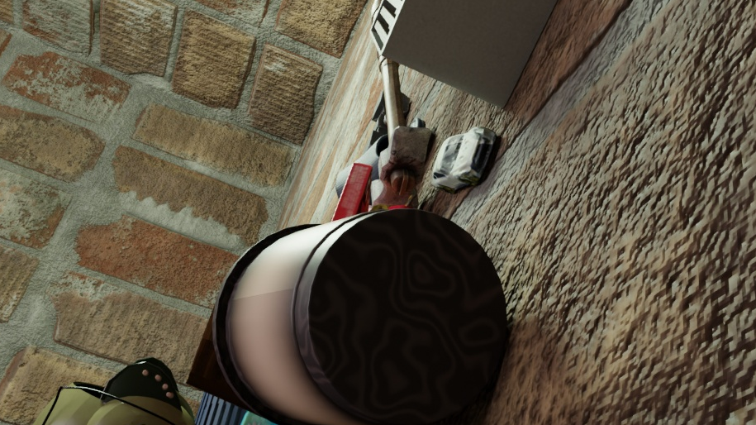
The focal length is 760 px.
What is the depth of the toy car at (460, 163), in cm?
67.1
